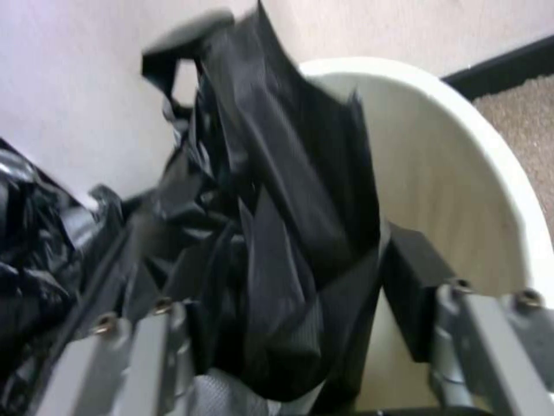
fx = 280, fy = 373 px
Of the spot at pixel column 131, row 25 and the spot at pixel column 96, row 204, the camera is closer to the spot at pixel column 131, row 25.
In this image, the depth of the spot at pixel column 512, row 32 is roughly 435 mm.
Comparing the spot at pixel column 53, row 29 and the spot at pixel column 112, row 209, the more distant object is the spot at pixel column 112, row 209.
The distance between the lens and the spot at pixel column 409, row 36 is 438 mm.
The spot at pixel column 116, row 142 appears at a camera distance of 574 mm.
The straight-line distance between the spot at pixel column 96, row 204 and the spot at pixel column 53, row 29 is 355 mm.
